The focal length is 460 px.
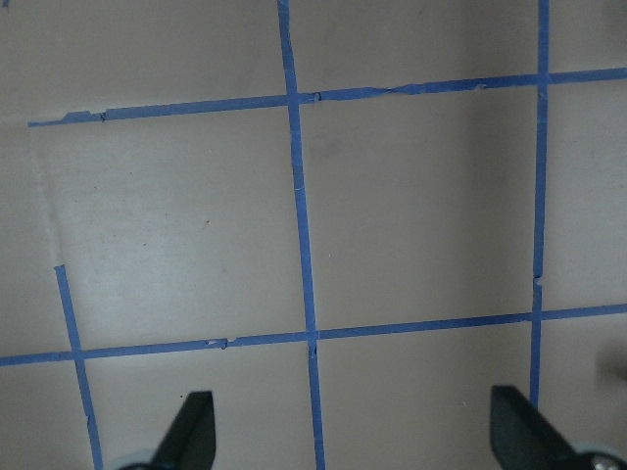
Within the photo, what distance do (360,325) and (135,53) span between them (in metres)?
0.341

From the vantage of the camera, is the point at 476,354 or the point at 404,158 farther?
the point at 476,354

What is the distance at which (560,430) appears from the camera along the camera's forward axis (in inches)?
20.13

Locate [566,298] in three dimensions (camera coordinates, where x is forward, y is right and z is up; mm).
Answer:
(477, 263, -66)

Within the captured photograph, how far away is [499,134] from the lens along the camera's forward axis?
439mm

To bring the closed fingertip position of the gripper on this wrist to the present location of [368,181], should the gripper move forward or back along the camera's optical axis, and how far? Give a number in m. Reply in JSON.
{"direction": "forward", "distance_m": 0.286}

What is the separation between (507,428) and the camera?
0.432 feet

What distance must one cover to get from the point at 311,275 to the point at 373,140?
148 millimetres

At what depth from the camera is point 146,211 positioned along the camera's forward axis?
0.447 metres

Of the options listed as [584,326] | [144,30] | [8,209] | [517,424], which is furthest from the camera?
[584,326]

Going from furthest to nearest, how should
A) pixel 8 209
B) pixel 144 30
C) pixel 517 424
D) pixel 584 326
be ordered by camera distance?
pixel 584 326
pixel 8 209
pixel 144 30
pixel 517 424

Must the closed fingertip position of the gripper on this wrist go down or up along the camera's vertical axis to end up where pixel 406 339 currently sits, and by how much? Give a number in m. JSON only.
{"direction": "down", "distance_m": 0.053}

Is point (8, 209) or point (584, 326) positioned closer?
point (8, 209)

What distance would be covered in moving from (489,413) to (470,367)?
62 millimetres

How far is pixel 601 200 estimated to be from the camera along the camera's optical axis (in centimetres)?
45.5

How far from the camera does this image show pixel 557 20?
418mm

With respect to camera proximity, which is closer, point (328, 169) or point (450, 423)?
point (328, 169)

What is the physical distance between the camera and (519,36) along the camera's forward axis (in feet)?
1.378

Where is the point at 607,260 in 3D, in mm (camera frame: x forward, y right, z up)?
(469, 302, -27)

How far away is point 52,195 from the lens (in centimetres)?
44.1

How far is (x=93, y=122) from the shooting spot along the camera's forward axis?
1.403ft

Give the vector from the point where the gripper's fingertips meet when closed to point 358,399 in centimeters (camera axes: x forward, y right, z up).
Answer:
(33.6, 3.5, -12.1)

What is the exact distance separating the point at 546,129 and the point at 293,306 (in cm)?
30.4

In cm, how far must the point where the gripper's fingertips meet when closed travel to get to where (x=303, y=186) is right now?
30.5

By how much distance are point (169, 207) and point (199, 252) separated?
0.173ft

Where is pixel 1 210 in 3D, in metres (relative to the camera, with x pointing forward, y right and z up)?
(0.443, -0.307, 0.024)

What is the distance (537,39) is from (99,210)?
44.6cm
